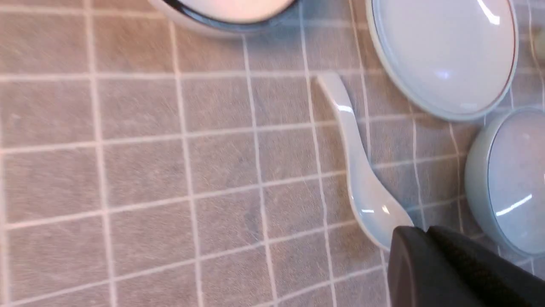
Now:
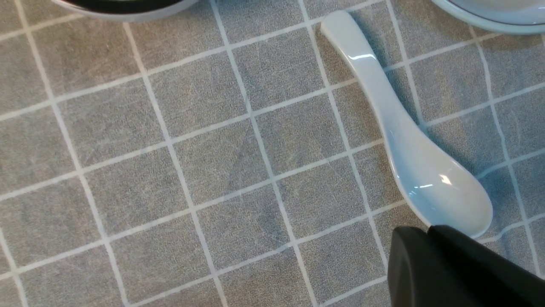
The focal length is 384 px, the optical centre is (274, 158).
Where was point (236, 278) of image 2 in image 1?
[214, 265]
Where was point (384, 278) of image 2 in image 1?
[328, 282]
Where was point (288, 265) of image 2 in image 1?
[258, 261]
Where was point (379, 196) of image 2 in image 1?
[334, 215]
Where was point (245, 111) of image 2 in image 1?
[251, 125]
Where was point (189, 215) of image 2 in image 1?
[187, 201]
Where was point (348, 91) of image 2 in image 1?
[326, 129]
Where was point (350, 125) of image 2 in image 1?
[323, 155]
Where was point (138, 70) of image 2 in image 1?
[173, 71]
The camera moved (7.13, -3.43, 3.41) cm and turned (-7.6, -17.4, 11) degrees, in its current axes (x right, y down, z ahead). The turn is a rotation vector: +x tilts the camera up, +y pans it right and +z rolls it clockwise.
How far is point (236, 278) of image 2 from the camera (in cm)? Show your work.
Same point in image 1: (214, 265)
Lens distortion: small
Corrected for the turn = (214, 265) rotated by (7.6, 17.4, -11) degrees = (347, 210)
Disparity in x = 347 − 236 = 111 px
Pixels from centre = 347 − 274 = 73 px
Depth = (focal length × move right − pixels from centre × move ahead) / disparity = (384 × 7.13 − 73 × 3.41) / 111 = (2737.92 − 248.93) / 111 = 2488.99 / 111 = 22.4 cm
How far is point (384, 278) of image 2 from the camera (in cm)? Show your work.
Same point in image 1: (328, 282)
Lens distortion: small
Corrected for the turn = (328, 282) rotated by (7.6, 17.4, -11) degrees = (472, 212)
Disparity in x = 472 − 384 = 88 px
Pixels from centre = 472 − 274 = 198 px
Depth = (focal length × move right − pixels from centre × move ahead) / disparity = (384 × 7.13 − 198 × 3.41) / 88 = (2737.92 − 675.18) / 88 = 2062.74 / 88 = 23.4 cm
